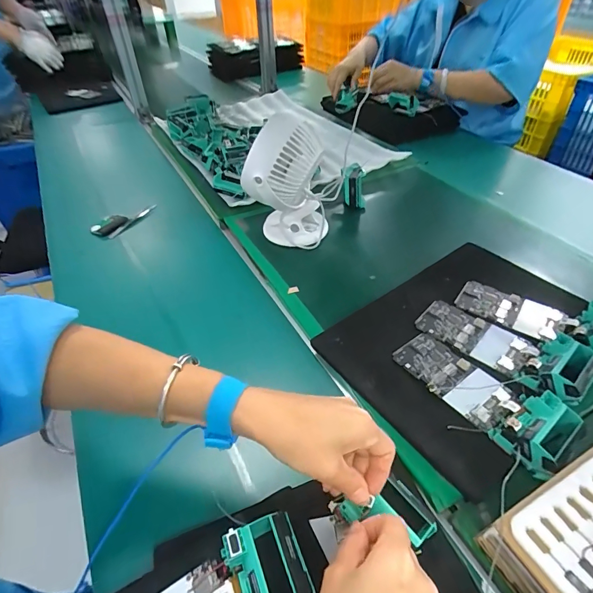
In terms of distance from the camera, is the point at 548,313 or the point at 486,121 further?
the point at 486,121

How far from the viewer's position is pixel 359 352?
0.485 metres

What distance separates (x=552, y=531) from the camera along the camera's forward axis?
291 millimetres

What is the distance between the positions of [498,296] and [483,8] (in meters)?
0.849

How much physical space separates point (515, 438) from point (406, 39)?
1.216 meters

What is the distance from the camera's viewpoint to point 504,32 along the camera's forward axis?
3.179 ft

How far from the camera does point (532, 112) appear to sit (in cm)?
135.0

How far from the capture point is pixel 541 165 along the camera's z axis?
94.3 cm

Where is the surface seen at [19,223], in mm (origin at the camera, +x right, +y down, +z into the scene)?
(-1303, -346, 1806)

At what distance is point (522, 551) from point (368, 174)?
68.9 centimetres

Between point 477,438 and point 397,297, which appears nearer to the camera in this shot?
point 477,438

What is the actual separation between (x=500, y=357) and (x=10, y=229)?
85.83 inches

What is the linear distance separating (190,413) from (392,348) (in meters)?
0.273

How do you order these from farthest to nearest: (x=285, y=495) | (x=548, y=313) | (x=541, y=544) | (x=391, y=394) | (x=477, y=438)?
(x=548, y=313) → (x=391, y=394) → (x=477, y=438) → (x=285, y=495) → (x=541, y=544)

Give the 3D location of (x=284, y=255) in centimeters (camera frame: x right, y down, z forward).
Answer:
(-2.2, -7.2, 67.7)

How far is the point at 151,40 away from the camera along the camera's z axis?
56.99 inches

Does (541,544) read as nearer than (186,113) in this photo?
Yes

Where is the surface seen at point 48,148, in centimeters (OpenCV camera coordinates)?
(-81.0, -48.5, 125.3)

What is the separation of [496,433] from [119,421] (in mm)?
399

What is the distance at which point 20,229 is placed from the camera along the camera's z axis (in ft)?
6.047

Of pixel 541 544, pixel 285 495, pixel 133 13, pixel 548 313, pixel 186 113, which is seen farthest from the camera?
pixel 133 13

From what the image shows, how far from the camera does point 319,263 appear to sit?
25.72 inches

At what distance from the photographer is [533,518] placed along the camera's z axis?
0.297 metres
